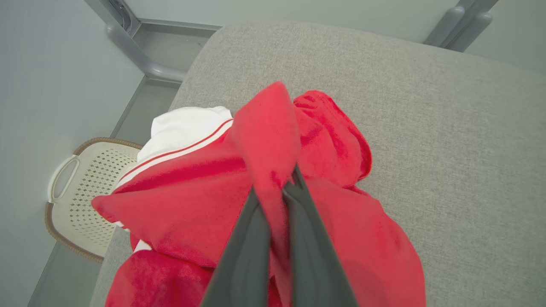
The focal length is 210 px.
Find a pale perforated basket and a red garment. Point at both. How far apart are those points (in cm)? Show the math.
Pale perforated basket: pixel (105, 156), depth ≈ 52.1 cm
Red garment: pixel (177, 205), depth ≈ 15.4 cm
Difference across the image ≈ 36.2 cm
Depth difference = 52.1 - 15.4 = 36.7 cm
Total distance = √(difference across the image² + depth difference²) = √(36.2² + 36.7²) = 51.5 cm
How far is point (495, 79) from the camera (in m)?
0.256
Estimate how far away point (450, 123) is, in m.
0.232
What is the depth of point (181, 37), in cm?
77.5
